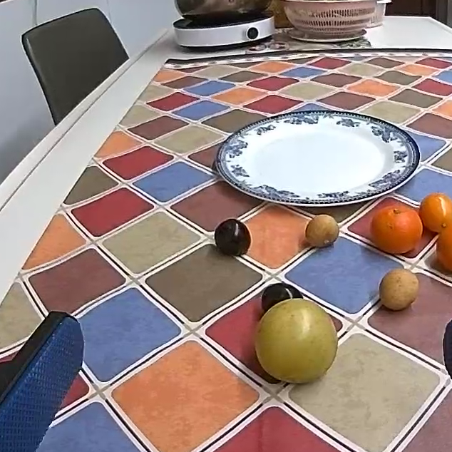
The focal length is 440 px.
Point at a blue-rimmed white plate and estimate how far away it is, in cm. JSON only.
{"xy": [317, 155], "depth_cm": 48.3}
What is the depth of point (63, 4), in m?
1.517
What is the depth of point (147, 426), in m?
0.222
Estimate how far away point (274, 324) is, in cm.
23.5
